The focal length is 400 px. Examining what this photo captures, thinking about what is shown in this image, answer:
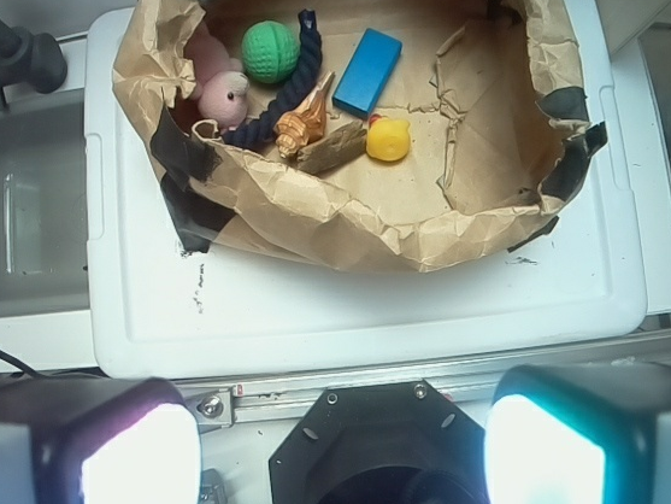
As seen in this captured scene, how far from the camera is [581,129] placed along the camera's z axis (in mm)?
189

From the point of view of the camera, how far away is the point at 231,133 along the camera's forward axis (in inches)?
11.18

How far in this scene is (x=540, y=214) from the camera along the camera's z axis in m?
0.188

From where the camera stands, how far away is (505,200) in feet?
0.960

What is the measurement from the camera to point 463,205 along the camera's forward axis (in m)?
0.299

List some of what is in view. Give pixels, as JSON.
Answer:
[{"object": "shell", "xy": [305, 117]}]

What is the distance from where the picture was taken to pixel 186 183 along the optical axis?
0.199 metres

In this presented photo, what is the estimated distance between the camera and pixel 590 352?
0.297 m

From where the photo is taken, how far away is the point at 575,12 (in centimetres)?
31.4
